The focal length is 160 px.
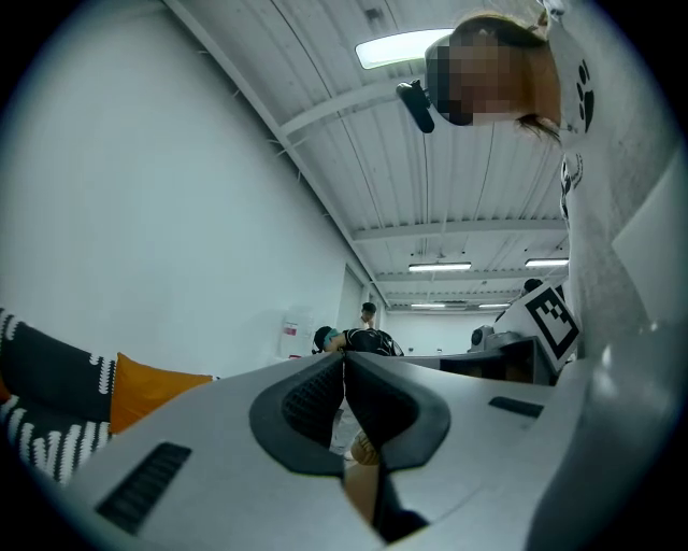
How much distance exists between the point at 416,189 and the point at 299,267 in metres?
1.865

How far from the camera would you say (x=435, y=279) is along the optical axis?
3893 millimetres

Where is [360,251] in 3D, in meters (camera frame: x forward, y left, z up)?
(3.426, -0.352, 0.460)

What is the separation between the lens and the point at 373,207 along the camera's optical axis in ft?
7.979

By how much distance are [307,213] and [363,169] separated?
923 millimetres

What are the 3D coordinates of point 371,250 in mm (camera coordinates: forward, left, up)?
(3515, -596, 497)

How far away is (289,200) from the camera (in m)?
1.766

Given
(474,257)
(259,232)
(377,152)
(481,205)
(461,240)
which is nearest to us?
(259,232)

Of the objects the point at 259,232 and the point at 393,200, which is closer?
the point at 259,232

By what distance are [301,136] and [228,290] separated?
178.2 cm

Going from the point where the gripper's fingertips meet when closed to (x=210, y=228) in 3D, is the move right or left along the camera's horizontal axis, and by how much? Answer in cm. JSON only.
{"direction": "left", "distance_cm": 96.9}

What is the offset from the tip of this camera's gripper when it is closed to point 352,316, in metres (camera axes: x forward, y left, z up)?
(3.664, -0.182, -0.979)

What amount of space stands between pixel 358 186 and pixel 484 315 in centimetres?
565.5

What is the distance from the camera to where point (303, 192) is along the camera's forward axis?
200.5cm

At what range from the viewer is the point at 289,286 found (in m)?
1.713

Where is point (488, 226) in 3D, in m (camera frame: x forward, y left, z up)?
(2.094, -2.334, 0.752)

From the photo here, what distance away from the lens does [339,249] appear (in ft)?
9.578

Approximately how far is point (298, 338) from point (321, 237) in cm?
149.6

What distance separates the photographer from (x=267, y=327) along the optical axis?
139.0 centimetres

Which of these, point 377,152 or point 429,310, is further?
point 429,310

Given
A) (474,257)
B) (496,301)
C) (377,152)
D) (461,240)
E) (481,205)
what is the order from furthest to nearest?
(496,301) → (474,257) → (461,240) → (481,205) → (377,152)

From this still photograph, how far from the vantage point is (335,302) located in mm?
2671

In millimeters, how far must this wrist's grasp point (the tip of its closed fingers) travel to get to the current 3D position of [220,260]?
1322

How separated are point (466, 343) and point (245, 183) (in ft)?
21.263

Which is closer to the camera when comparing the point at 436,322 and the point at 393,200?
the point at 393,200

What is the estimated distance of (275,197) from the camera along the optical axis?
1.565m

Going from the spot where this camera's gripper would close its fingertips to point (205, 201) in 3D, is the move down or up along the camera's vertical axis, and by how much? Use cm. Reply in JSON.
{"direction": "up", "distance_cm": 56.8}
